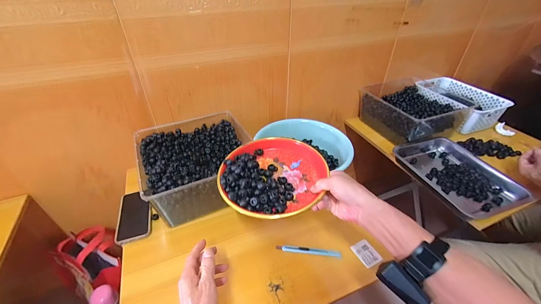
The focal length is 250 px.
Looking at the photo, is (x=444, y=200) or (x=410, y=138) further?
(x=410, y=138)

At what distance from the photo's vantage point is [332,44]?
787 millimetres

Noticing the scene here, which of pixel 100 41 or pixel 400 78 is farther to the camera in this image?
pixel 400 78

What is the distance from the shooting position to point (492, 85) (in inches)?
47.34

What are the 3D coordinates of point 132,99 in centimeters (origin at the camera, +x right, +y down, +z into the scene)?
(-36.9, -14.2, 65.8)

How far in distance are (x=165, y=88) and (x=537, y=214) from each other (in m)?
1.242

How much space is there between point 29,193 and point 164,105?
1.490 feet

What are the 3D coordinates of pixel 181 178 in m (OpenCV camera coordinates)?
(-0.218, 0.066, 0.603)

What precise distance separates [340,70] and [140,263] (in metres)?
0.819

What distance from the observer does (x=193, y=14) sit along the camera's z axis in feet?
1.956

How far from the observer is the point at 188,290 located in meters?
0.371

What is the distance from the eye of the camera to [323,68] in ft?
2.724

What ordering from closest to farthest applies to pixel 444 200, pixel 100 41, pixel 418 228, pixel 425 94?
1. pixel 418 228
2. pixel 100 41
3. pixel 444 200
4. pixel 425 94

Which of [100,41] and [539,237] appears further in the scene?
[539,237]

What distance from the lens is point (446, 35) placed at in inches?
38.88

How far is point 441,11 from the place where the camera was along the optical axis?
3.170ft

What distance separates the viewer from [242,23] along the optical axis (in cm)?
64.3

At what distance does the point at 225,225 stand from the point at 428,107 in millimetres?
845

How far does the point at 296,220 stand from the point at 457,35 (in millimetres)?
970

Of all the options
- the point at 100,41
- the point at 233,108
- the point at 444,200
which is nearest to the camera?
the point at 100,41

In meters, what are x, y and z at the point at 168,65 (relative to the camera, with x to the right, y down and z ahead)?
(-0.268, -0.228, 0.645)

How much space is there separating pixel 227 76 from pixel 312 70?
0.285 metres

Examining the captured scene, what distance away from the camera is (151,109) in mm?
696
